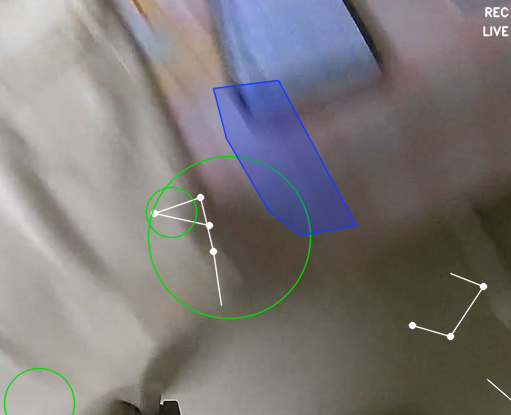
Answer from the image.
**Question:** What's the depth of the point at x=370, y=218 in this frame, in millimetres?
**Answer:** 220

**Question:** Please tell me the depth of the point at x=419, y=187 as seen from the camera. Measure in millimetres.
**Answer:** 214

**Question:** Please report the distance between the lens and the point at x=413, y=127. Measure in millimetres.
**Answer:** 224

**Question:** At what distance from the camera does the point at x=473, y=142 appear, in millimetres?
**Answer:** 210

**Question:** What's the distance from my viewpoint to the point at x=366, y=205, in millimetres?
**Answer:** 221

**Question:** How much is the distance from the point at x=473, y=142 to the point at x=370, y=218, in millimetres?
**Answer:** 64

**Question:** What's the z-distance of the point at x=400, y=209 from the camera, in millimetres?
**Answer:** 216

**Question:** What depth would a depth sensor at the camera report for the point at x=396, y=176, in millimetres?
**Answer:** 219

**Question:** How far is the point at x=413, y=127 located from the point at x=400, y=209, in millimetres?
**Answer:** 42

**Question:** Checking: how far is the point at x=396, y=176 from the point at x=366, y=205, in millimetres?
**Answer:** 20

